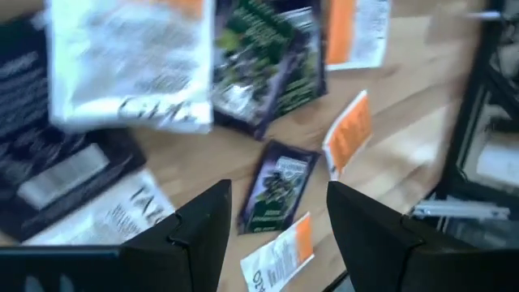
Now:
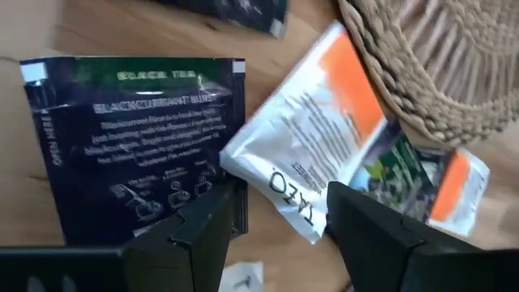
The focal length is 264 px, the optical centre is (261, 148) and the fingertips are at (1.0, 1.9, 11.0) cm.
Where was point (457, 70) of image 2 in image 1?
out of view
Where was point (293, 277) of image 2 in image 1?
[198, 168]
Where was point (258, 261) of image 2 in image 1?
[144, 169]
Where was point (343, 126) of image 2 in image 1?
[159, 14]
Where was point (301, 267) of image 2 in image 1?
[201, 159]
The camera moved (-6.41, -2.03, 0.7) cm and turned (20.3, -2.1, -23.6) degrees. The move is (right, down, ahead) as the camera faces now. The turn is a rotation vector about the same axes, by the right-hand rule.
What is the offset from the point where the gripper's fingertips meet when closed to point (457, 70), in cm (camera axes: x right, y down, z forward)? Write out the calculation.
In image 1: out of view, so can't triangulate
Depth by eye: about 16.7 cm
Right of the camera: about 12.6 cm
Down from the camera: about -5.0 cm
From the fingertips = (right, down, depth) - fingertips = (12.6, -5.0, 16.7) - (1.0, 1.9, 11.0) = (11.6, -6.9, 5.7) cm
Would the fingertips close on that exact spot? no
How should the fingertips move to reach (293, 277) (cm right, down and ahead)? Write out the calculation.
In image 1: (198, 168)
Lens distortion: small
Corrected for the turn = (198, 168) rotated by (-20.3, 2.1, 23.6) degrees = (181, 237)
Disparity in x = 181 - 293 = -112 px
Pixels from centre = 181 - 261 = -80 px
Depth = (focal length * move right - pixels from centre * move ahead) / disparity = (264 * (-6.41) - (-80) * 0.7) / (-112) = (-1692.24 - (-56)) / (-112) = -1636.24 / (-112) = 14.6 cm
Right of the camera = (x - centre x) * depth / focal length = (293 - 261) * 14.6 / 264 = 1.8 cm
Down from the camera = (y - centre y) * depth / focal length = (277 - 148) * 14.6 / 264 = 7.1 cm
From the fingertips = (right, down, depth) - fingertips = (1.8, 7.1, 14.6) - (1.0, 1.9, 11.0) = (0.8, 5.2, 3.6) cm
Would the fingertips close on that exact spot? no
